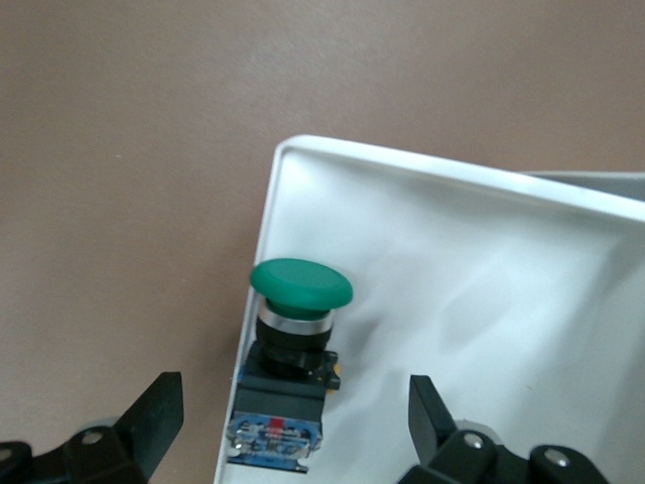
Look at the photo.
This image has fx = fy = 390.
In the plane perpendicular to the gripper's axis, the tool must move to align with the green cap located at 300,289 by 0.1 cm to the right and 4.4 cm up.
